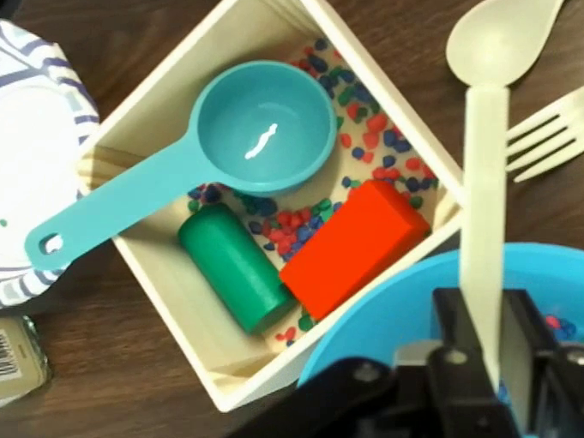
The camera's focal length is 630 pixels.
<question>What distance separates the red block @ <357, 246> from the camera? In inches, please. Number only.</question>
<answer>10.3</answer>
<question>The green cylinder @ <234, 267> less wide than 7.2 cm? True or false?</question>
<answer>true</answer>
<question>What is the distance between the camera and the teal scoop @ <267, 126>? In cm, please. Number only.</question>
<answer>28.2</answer>
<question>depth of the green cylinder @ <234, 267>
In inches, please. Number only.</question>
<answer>11.3</answer>
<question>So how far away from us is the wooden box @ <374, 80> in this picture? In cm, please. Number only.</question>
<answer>23.3</answer>
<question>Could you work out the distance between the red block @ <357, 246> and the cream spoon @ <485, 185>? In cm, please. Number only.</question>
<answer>10.6</answer>
